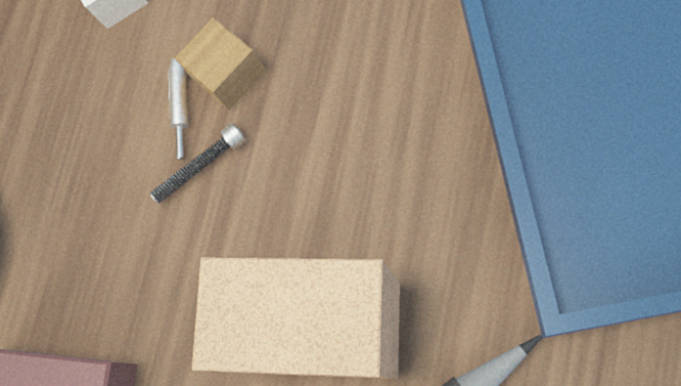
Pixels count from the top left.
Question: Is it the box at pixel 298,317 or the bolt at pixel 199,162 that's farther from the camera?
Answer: the bolt

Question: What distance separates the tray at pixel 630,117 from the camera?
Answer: 37.9cm

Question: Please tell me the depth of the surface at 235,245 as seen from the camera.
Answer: 39.9cm

